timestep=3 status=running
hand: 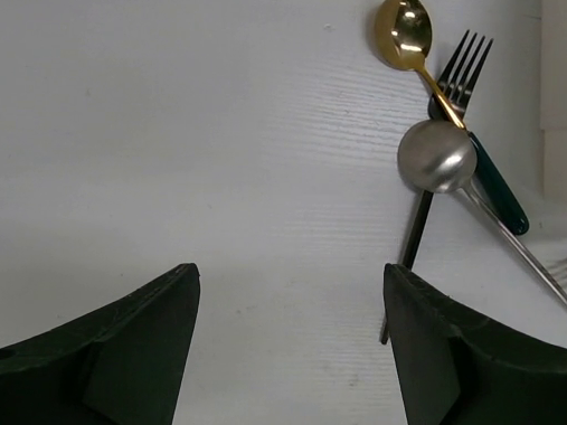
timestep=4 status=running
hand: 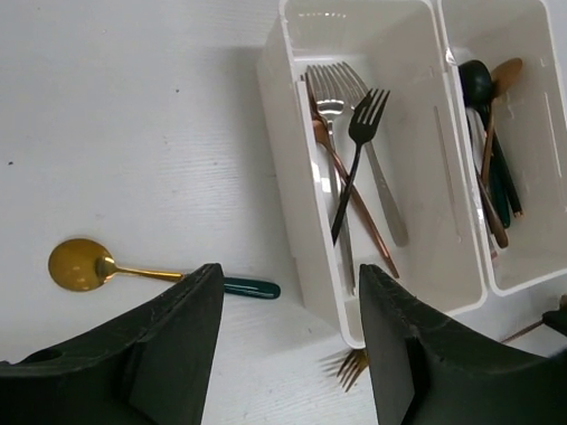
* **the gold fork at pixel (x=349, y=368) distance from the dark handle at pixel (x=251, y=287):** 129mm
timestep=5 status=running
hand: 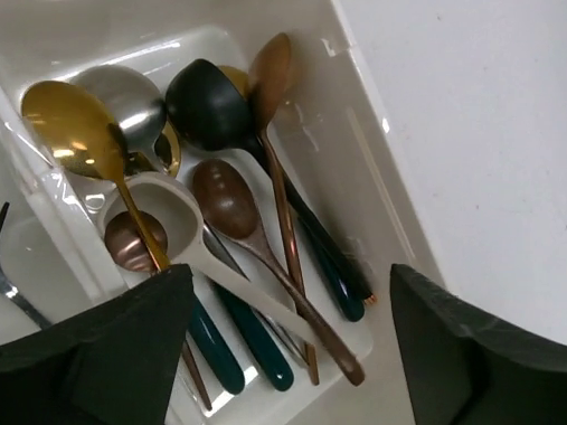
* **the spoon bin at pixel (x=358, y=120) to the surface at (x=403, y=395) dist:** 165mm
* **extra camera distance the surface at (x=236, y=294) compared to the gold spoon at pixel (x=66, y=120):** 43mm
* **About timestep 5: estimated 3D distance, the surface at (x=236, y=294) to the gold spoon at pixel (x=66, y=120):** 121mm
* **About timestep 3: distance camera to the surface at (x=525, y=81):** 303mm
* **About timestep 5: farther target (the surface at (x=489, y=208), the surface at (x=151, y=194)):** the surface at (x=489, y=208)
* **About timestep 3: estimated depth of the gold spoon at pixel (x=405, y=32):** 271mm
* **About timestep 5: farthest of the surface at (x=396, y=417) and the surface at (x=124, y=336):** the surface at (x=396, y=417)
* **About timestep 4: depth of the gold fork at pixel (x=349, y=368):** 415mm
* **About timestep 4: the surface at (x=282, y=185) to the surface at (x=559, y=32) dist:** 444mm
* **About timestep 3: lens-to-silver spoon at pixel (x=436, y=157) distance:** 285mm
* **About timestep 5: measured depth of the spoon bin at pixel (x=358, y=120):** 212mm
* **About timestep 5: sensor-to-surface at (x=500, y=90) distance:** 368mm
